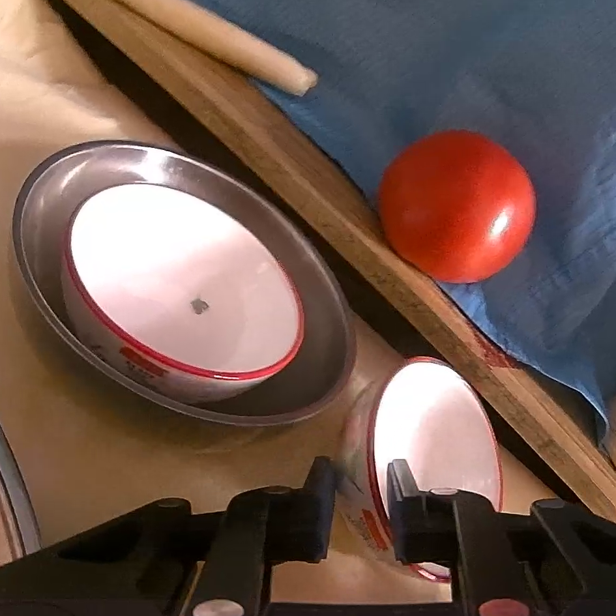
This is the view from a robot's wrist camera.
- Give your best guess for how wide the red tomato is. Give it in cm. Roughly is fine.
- 7 cm.
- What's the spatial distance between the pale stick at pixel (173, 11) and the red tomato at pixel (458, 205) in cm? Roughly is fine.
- 19 cm.
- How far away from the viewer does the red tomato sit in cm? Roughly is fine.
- 19 cm.
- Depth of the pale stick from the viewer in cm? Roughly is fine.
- 20 cm.
